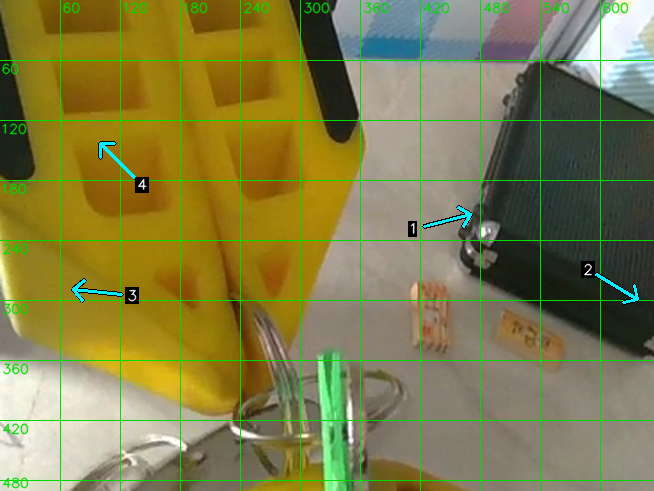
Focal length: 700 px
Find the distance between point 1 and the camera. 0.695m
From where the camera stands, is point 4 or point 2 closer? point 4
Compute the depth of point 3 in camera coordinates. 0.083m
